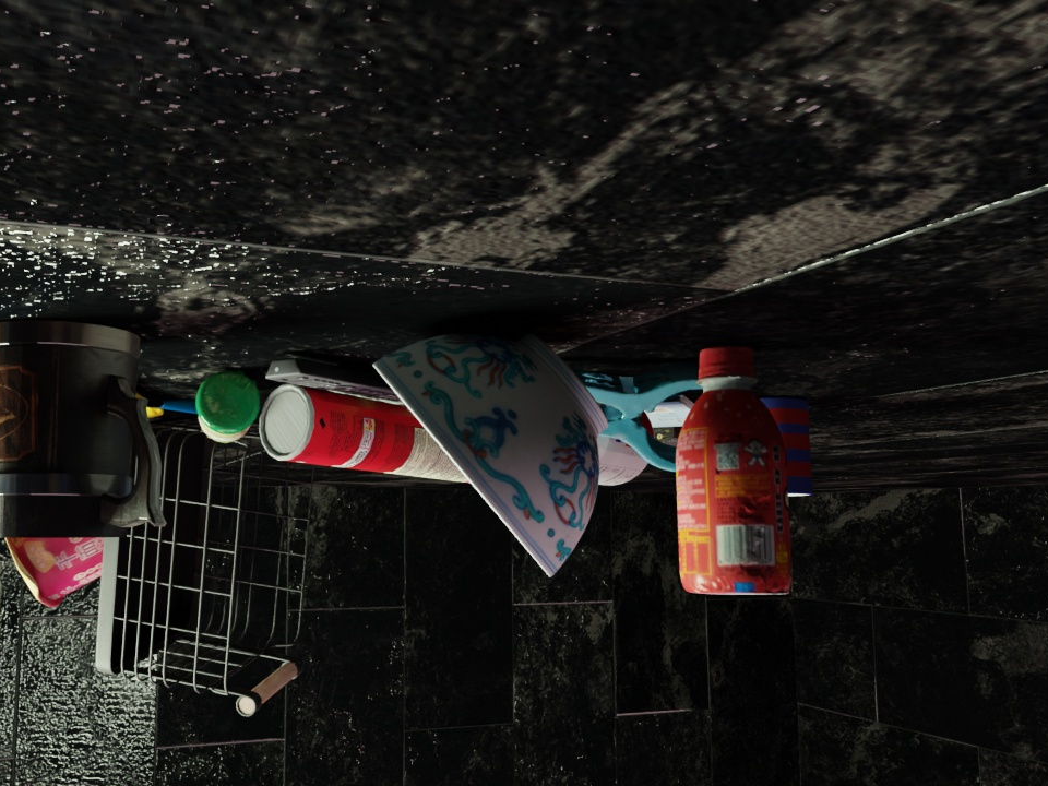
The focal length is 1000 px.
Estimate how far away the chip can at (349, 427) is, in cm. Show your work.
Opposite edges: (258, 434), (450, 460)
Actual size across the view ≈ 14.0 cm
Apparent size = √((450 - 258)² + (460 - 434)²) = 194 px
Distance from the camera = focal length · actual size / apparent size = 1000 · 14.0 / 194 = 72.2 cm
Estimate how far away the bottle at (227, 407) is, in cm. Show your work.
Opposite edges: (227, 370), (227, 443)
Actual size across the view ≈ 5.1 cm
Apparent size = 443 - 370 = 73 px
Distance from the camera = focal length · actual size / apparent size = 1000 · 5.1 / 73 = 69.9 cm
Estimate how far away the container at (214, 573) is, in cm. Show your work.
Opposite edges: (243, 443), (243, 715)
Actual size across the view ≈ 23.3 cm
Apparent size = 715 - 443 = 272 px
Distance from the camera = focal length · actual size / apparent size = 1000 · 23.3 / 272 = 85.7 cm
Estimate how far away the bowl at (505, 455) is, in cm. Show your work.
Opposite edges: (382, 357), (560, 569)
Actual size across the view ≈ 14.5 cm
Apparent size = √((560 - 382)² + (569 - 357)²) = 277 px
Distance from the camera = focal length · actual size / apparent size = 1000 · 14.5 / 277 = 52.3 cm
